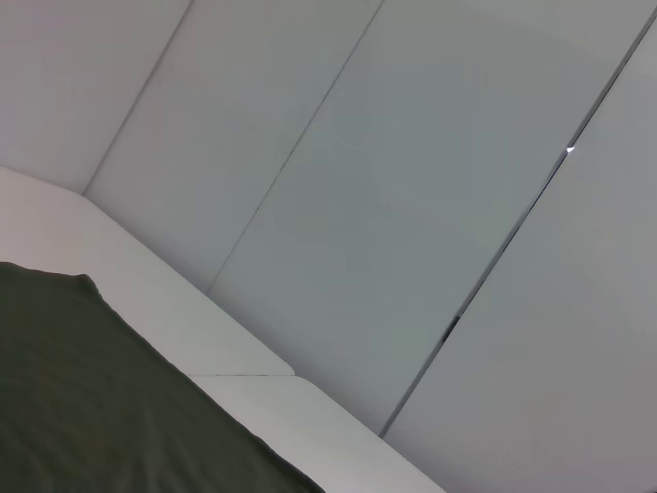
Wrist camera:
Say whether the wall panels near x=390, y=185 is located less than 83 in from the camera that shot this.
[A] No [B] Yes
B
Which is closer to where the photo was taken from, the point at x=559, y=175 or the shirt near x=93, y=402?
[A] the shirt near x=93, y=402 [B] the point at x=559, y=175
A
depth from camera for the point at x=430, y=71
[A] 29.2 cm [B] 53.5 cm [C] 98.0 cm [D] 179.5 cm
C
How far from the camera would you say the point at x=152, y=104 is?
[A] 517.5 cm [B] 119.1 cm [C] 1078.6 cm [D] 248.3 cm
B
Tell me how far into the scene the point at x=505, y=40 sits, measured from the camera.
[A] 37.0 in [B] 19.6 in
A
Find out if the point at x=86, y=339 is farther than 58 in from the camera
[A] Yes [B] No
B
